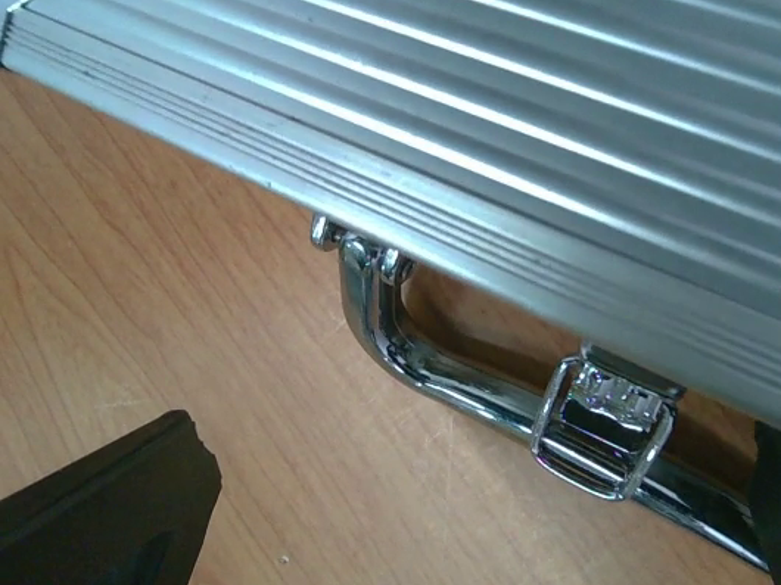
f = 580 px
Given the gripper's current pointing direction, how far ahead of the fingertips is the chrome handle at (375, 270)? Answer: 2.0 cm.
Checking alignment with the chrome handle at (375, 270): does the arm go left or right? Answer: Left.
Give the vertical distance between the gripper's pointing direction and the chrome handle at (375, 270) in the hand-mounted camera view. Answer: Up by 2.0 cm.
